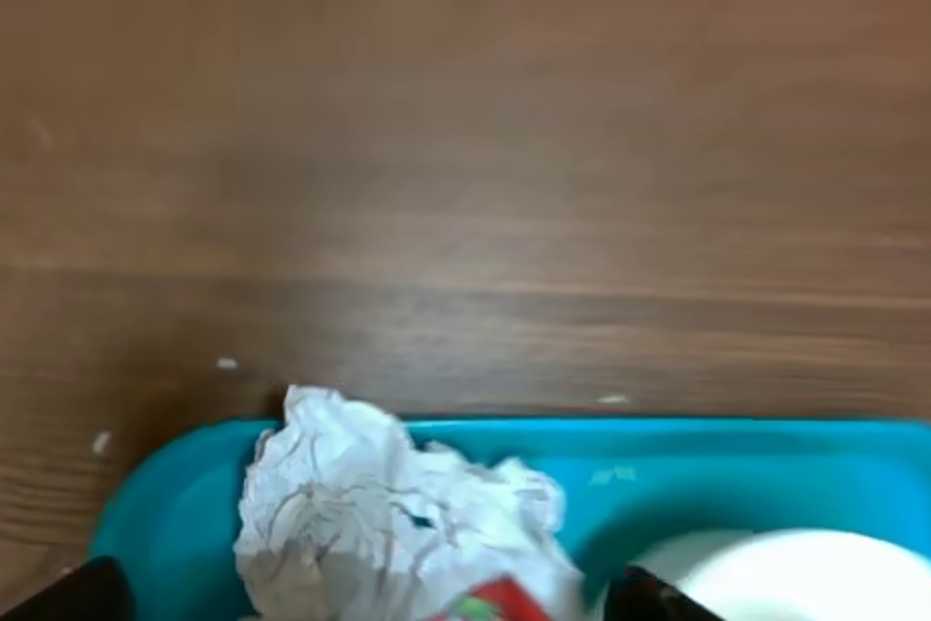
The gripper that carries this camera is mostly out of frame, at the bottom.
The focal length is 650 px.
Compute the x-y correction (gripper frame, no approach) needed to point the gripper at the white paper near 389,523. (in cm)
0.7 right, then 6.2 down
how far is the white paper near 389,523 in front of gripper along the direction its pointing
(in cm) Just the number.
8.9
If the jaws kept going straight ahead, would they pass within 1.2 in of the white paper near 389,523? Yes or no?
no
